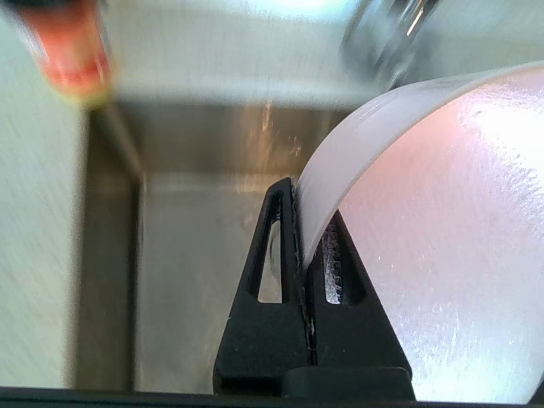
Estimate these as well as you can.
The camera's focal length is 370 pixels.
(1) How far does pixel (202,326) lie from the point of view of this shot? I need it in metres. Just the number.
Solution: 0.470
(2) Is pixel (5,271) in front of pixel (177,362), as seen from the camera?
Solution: yep
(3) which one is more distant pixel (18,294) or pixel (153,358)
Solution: pixel (153,358)
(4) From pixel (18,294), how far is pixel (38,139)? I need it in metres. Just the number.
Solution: 0.121
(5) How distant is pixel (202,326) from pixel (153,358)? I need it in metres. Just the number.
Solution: 0.070
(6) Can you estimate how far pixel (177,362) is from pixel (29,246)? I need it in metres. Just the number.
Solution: 0.261
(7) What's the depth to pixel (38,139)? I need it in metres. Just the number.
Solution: 0.286
